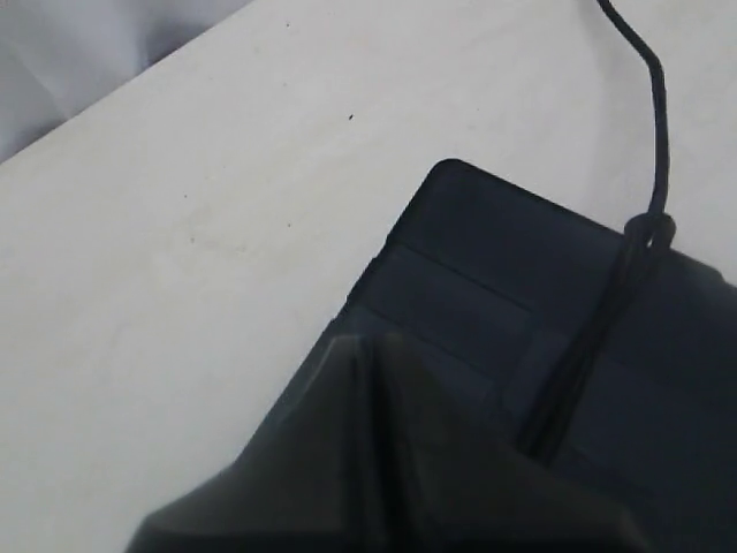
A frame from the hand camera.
### More than 20 centimetres between the camera and the spot at [128, 255]? Yes or no?
yes

### More than 12 centimetres between the camera and the spot at [384, 262]? Yes or no?
yes

### More than 10 centimetres between the camera and the spot at [51, 437]? Yes or no?
yes

### More than 90 centimetres between the camera and the spot at [696, 23]? Yes or no?
no

